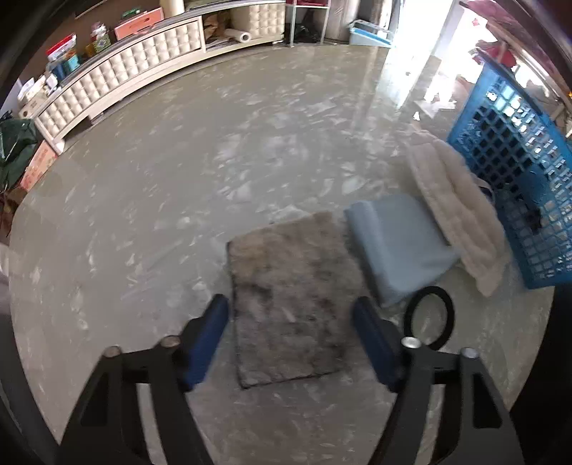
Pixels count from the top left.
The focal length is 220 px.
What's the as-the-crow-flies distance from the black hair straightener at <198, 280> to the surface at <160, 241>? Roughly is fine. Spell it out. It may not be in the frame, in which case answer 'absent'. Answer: absent
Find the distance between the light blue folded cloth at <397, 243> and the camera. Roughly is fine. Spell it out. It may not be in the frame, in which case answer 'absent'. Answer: Five inches.
